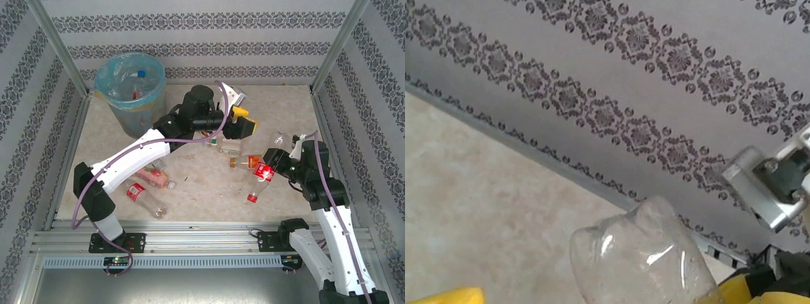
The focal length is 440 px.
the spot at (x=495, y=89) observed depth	67.6 centimetres.
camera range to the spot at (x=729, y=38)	51.2 centimetres.
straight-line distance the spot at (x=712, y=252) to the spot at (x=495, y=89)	41.2 centimetres.
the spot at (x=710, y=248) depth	65.7 centimetres.
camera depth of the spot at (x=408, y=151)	56.9 centimetres.
